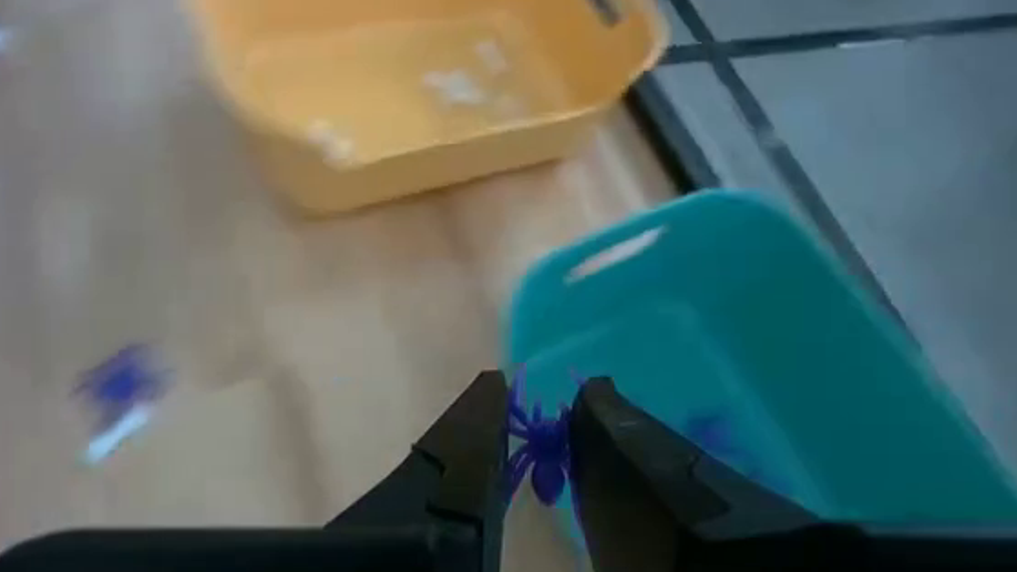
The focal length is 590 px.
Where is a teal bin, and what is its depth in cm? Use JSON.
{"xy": [702, 305], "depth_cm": 29.5}
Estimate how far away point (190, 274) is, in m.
0.266
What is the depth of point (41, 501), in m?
0.216
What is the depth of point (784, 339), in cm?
26.8
